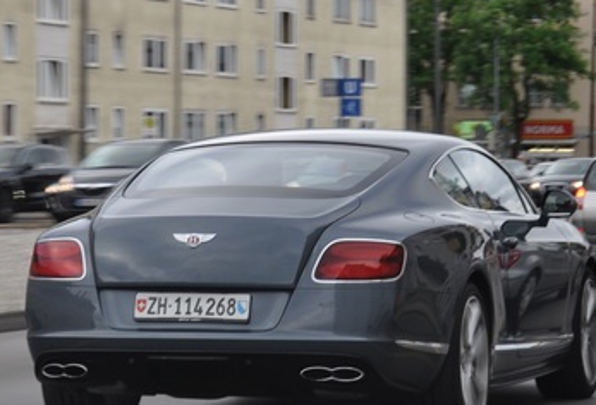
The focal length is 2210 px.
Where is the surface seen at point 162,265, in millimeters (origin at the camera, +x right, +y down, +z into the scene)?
(-552, 255, 9048)

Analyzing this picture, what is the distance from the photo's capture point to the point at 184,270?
9.01 metres

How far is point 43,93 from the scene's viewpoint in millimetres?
73103

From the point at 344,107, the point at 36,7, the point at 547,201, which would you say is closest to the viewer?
the point at 547,201

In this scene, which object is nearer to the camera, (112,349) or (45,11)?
(112,349)

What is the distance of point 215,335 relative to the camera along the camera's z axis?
8.90 meters

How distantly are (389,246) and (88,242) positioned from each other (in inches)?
50.1

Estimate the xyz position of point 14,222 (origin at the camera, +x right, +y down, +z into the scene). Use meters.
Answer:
(-5.26, 0.36, 41.37)

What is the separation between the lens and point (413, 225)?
928 cm

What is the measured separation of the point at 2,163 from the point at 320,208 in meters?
33.7

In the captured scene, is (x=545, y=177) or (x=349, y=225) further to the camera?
(x=545, y=177)

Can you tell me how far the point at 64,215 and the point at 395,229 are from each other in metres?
29.3

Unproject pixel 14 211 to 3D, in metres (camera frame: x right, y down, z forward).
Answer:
(-5.27, 0.17, 41.46)

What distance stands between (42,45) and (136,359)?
6467cm

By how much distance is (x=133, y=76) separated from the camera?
256 feet

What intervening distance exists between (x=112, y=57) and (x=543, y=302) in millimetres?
66700

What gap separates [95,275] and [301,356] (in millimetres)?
958

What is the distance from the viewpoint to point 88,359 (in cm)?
909

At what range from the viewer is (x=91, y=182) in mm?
37841

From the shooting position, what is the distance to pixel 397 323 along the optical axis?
8.96 meters

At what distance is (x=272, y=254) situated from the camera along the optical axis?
8973 millimetres

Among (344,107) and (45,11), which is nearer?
(344,107)

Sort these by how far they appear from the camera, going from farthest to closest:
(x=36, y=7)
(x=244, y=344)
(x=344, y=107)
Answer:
1. (x=36, y=7)
2. (x=344, y=107)
3. (x=244, y=344)
